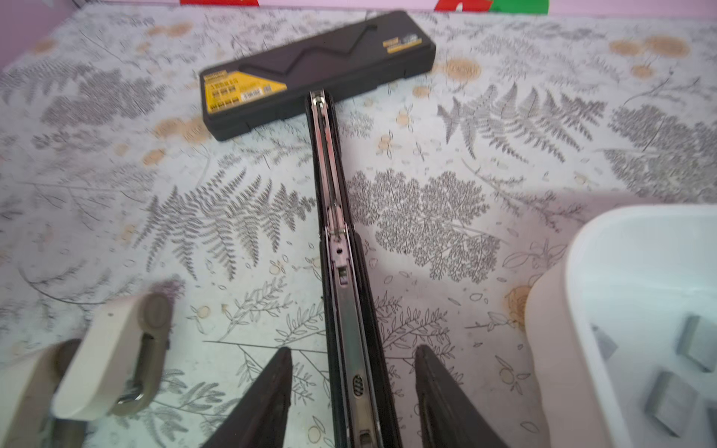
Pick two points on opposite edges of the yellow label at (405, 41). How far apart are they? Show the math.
Physical size ≈ 3.7 cm
Edges: (386, 48), (418, 37)
Size in the image = √((418 - 386)² + (48 - 37)²) = 34 px
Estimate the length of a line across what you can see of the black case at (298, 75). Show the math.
Physical size ≈ 24.3 cm
Edges: (202, 108), (425, 33)
Size in the image = √((425 - 202)² + (108 - 33)²) = 235 px
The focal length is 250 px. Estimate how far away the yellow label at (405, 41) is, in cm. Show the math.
Depth = focal length × physical size / size in the image = 250 × 3.7 / 34 = 27.2 cm
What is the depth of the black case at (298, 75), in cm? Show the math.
Depth = focal length × physical size / size in the image = 250 × 24.3 / 235 = 25.9 cm
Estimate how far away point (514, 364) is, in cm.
15.2
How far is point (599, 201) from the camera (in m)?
0.195
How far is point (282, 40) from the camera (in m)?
0.340
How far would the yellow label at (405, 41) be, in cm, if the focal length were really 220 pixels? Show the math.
Depth = focal length × physical size / size in the image = 220 × 3.7 / 34 = 23.9 cm
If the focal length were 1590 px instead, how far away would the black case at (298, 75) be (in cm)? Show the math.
Depth = focal length × physical size / size in the image = 1590 × 24.3 / 235 = 164.4 cm
